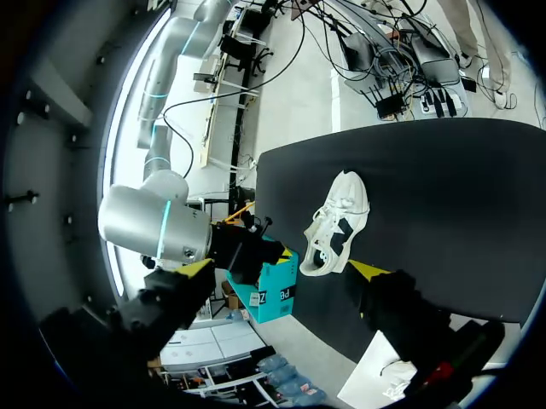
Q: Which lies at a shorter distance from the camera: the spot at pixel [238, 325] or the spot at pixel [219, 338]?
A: spot at pixel [219, 338]
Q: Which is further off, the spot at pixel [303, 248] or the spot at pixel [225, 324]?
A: spot at pixel [225, 324]
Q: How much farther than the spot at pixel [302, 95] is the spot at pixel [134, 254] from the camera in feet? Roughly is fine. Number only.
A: 2
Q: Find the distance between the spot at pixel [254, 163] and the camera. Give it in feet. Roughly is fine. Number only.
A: 9
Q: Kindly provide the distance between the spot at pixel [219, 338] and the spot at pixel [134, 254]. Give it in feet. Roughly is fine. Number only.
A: 7
